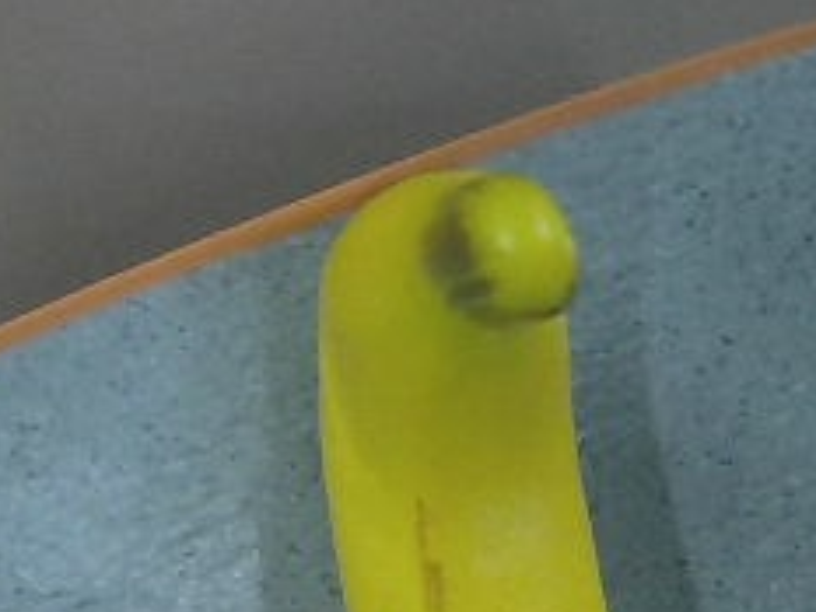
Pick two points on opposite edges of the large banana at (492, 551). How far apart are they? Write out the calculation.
Real size ≈ 3.6 cm
Edge pixels: (341, 576), (590, 536)
Size in pixels = sqrt((590 - 341)^2 + (576 - 536)^2) = 252 px
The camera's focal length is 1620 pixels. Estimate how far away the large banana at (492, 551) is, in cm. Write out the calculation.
Depth = focal length * real size / size in pixels = 1620 * 3.6 / 252 = 23.1 cm
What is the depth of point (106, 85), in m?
0.32
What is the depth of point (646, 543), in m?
0.27
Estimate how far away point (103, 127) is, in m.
0.32
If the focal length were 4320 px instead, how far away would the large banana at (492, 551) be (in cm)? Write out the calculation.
Depth = focal length * real size / size in pixels = 4320 * 3.6 / 252 = 61.7 cm
